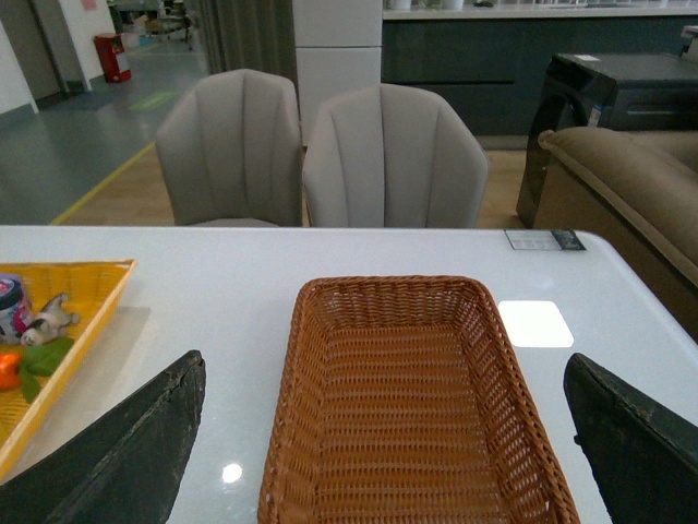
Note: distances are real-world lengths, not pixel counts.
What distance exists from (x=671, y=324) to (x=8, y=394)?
2.857 ft

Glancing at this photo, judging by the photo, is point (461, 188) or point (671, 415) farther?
point (461, 188)

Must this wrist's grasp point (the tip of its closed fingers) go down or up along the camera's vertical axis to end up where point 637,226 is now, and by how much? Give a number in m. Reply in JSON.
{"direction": "up", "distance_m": 0.121}

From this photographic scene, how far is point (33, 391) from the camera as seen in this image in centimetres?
48.6

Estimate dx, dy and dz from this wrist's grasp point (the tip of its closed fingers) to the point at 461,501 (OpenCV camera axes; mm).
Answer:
(94, 189, 289)

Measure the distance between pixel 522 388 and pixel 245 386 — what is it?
0.306m

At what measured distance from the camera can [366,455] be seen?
1.400ft

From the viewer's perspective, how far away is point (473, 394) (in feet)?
1.597

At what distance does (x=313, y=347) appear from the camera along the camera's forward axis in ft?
1.693

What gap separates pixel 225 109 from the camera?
133.2cm

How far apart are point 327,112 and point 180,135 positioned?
20.89 inches

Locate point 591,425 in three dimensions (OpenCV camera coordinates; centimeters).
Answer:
(5.0, 3.3, 8.9)

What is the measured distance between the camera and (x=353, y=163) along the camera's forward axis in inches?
43.15

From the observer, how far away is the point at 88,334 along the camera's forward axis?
50.5cm

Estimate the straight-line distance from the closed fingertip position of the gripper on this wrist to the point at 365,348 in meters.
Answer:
0.455

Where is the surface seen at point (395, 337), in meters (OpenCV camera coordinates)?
(0.060, 0.092, 0.563)

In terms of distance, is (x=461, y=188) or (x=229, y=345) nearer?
(x=229, y=345)

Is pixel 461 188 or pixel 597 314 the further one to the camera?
pixel 461 188

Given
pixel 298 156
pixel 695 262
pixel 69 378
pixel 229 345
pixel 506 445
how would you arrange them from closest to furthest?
1. pixel 506 445
2. pixel 69 378
3. pixel 229 345
4. pixel 695 262
5. pixel 298 156

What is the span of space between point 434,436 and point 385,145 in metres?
0.809

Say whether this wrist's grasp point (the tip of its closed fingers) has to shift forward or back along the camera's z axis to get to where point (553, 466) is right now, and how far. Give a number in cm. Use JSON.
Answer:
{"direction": "forward", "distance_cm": 25.8}

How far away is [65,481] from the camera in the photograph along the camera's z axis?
6.1 centimetres

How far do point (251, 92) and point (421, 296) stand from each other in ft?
3.285

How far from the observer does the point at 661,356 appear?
1.873 feet

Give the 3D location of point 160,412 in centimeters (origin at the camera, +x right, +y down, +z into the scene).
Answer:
(-3.4, 2.6, 7.8)

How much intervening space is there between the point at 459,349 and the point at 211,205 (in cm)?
115.0

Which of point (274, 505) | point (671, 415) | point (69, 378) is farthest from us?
point (69, 378)
